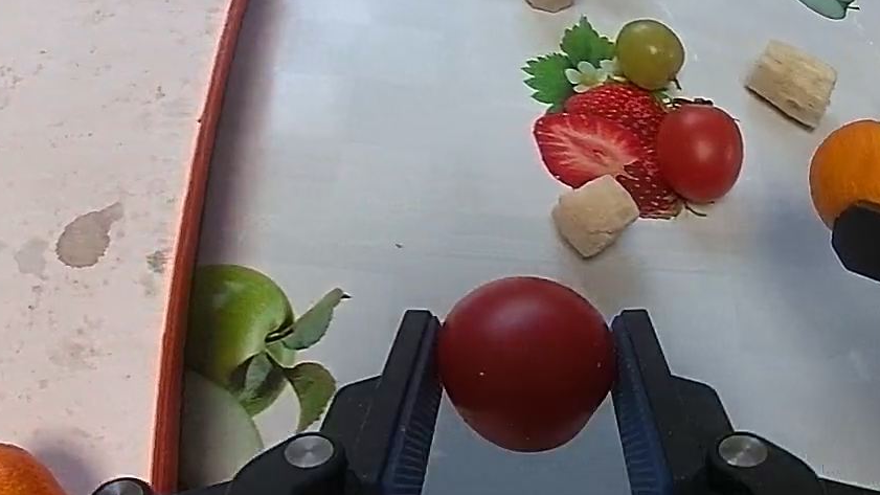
Input: When the green grape at <646, 50> is moved over to the red tomato at <523, 347>, does it end up farther from the camera or closer to it?
Output: closer
Input: The direction from the green grape at <646, 50> to the beige block at <599, 210> in the image: down or up?
Output: down
Input: Is the beige block at <599, 210> narrower than a width of 5.9 centimetres?
Output: yes
